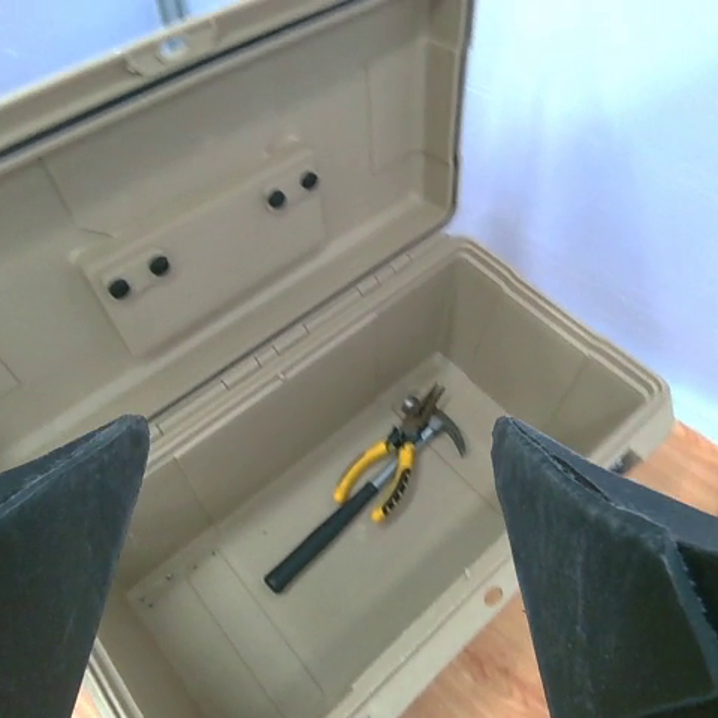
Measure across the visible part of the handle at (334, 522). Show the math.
True size ≈ 13.2 cm
Edge pixels: (270, 587), (372, 485)
Size in pixels = √((372 - 270)² + (587 - 485)²) = 144 px
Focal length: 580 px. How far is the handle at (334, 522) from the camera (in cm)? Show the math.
Depth = focal length · true size / size in pixels = 580 · 13.2 / 144 = 53.2 cm
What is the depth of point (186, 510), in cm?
49.7
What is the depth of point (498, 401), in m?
0.62
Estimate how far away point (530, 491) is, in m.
0.12
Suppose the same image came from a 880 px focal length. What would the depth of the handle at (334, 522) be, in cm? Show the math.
Depth = focal length · true size / size in pixels = 880 · 13.2 / 144 = 80.7 cm
